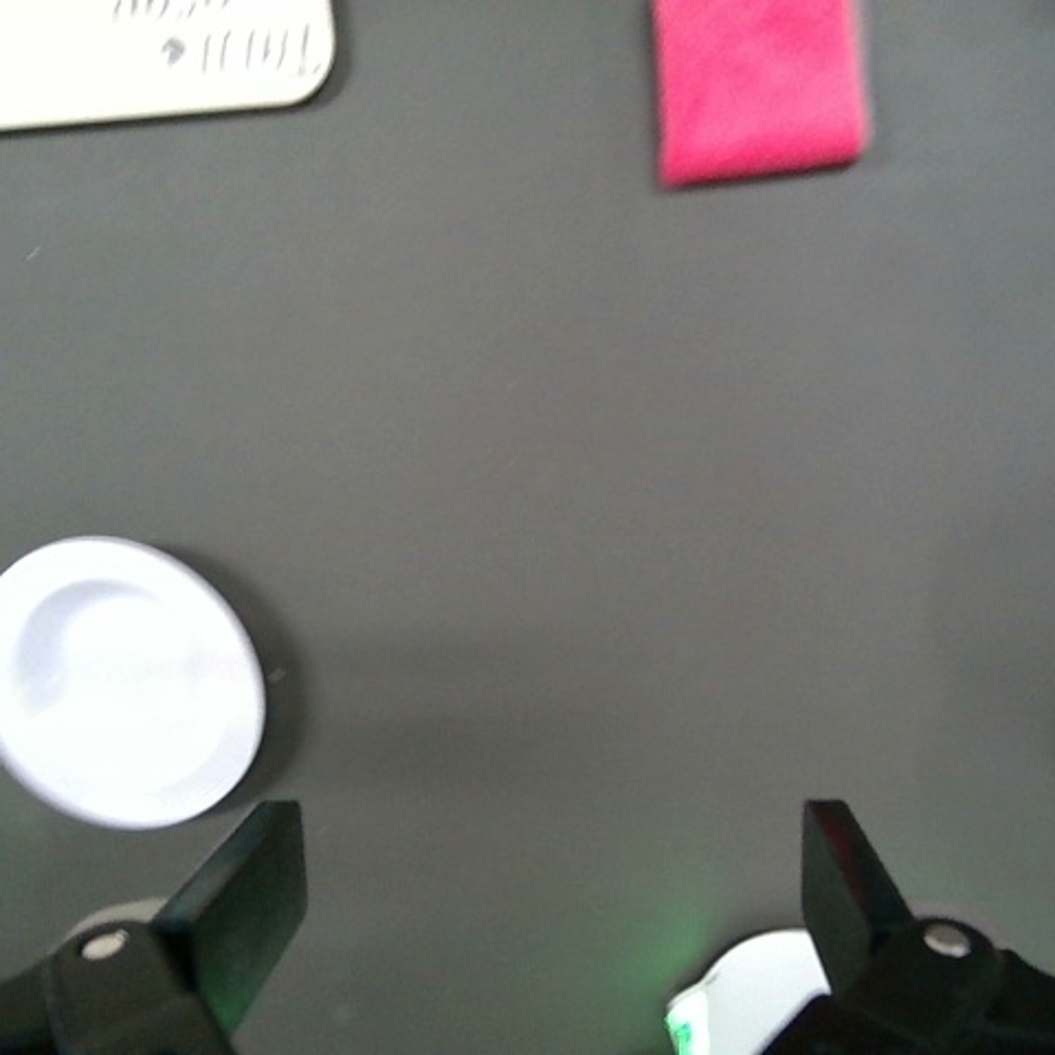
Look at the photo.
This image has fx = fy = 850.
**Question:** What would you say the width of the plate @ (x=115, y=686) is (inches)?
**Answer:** I'd put it at 8.6 inches.

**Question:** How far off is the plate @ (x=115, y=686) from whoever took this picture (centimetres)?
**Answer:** I'd estimate 62.8 centimetres.

